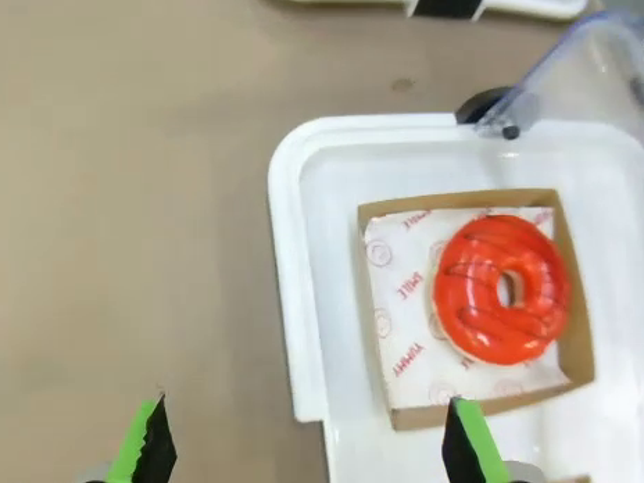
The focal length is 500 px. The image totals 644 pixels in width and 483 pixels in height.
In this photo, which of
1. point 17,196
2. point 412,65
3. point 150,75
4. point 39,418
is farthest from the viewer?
point 412,65

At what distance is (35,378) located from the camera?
26.9 centimetres

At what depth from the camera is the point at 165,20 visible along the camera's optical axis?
34.5cm

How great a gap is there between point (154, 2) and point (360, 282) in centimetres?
26.6

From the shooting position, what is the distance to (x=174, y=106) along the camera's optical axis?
1.073 feet

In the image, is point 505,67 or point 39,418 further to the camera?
point 505,67

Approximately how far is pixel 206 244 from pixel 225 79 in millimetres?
120

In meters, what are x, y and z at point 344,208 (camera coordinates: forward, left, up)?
(0.312, -0.014, 0.020)

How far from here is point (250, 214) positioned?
314mm

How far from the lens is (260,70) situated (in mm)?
342

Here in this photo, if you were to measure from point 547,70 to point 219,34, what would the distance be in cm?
23.1

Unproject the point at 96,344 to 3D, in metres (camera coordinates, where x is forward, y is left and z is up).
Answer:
(0.280, 0.137, -0.062)

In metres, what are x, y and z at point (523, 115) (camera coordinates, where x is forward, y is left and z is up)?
(0.295, -0.128, 0.080)

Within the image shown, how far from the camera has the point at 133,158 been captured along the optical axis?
0.314 meters

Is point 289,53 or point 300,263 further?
point 289,53

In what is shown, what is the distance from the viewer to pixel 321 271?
0.981 feet

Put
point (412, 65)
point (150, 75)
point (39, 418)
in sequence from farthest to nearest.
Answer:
1. point (412, 65)
2. point (150, 75)
3. point (39, 418)

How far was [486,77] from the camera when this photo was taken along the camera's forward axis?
14.49 inches

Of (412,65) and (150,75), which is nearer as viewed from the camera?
(150,75)

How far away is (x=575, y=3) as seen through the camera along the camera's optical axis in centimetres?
38.0

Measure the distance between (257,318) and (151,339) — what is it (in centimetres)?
6.5

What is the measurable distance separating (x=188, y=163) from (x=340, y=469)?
0.700 feet

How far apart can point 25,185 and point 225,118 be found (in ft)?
0.477
